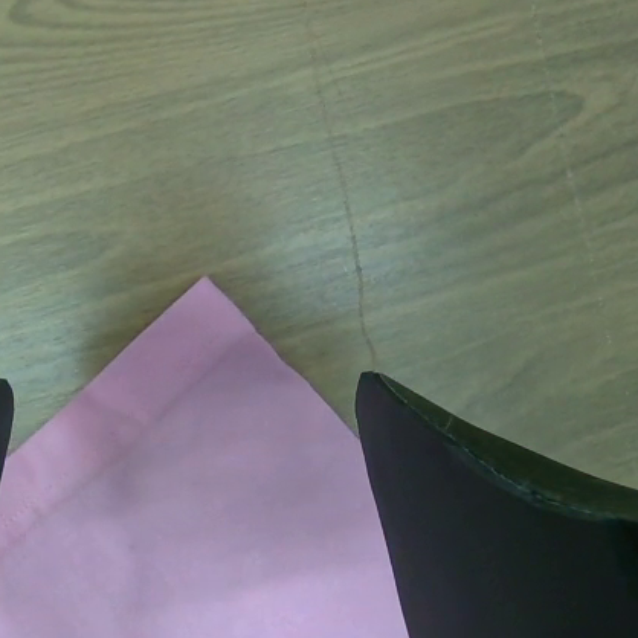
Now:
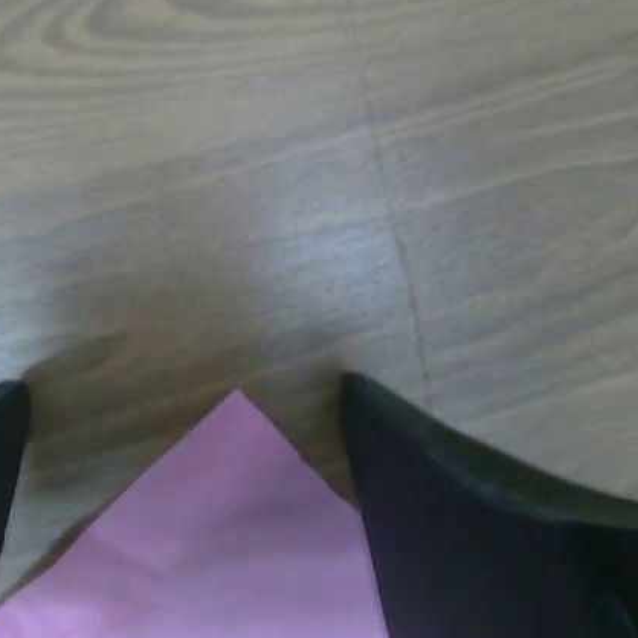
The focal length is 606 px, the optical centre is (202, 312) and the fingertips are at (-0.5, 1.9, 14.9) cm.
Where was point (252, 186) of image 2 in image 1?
[219, 115]
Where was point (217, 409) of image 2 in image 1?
[187, 293]
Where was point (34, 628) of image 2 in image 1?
[42, 466]
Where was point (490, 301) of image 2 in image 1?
[410, 208]
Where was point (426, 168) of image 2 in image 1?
[359, 101]
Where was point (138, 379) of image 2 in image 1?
[129, 269]
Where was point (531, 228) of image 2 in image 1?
[444, 149]
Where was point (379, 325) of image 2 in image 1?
[320, 227]
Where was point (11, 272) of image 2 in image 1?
[28, 183]
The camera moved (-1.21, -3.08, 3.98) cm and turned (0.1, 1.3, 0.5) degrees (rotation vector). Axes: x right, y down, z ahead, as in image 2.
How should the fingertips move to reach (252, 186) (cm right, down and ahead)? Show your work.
Match in image 1: (219, 115)
Lens distortion: small
Without the rotation = (219, 115) rotated by (-0.1, -1.3, -0.5) degrees = (204, 116)
Parallax in y = 116 - 186 = -70 px
Pixels from centre = 116 - 312 = -196 px
Depth = (focal length * move down - pixels from centre * move ahead) / parallax = (606 * (-3.08) - (-196) * 3.98) / (-70) = (-1866.48 - (-780.08)) / (-70) = -1086.4 / (-70) = 15.5 cm
Right of the camera = (x - centre x) * depth / focal length = (252 - 202) * 15.5 / 606 = 1.3 cm
Down from the camera = (y - centre y) * depth / focal length = (186 - 312) * 15.5 / 606 = -3.2 cm
From the fingertips = (right, down, depth) - fingertips = (1.3, -3.2, 15.5) - (-0.5, 1.9, 14.9) = (1.8, -5.1, 0.6) cm
Would the fingertips close on that exact spot? no
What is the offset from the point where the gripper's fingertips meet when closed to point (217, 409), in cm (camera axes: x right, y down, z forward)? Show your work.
Match in image 1: (187, 293)
Lens distortion: small
Without the rotation = (187, 293) rotated by (-0.1, -1.3, -0.5) degrees = (173, 294)
Parallax in y = 294 - 409 = -115 px
Pixels from centre = 294 - 312 = -18 px
Depth = (focal length * move down - pixels from centre * move ahead) / parallax = (606 * (-3.08) - (-18) * 3.98) / (-115) = (-1866.48 - (-71.64)) / (-115) = -1794.84 / (-115) = 15.6 cm
Right of the camera = (x - centre x) * depth / focal length = (217 - 202) * 15.6 / 606 = 0.4 cm
Down from the camera = (y - centre y) * depth / focal length = (409 - 312) * 15.6 / 606 = 2.5 cm
From the fingertips = (right, down, depth) - fingertips = (0.4, 2.5, 15.6) - (-0.5, 1.9, 14.9) = (0.9, 0.6, 0.7) cm
Would the fingertips close on that exact spot? yes
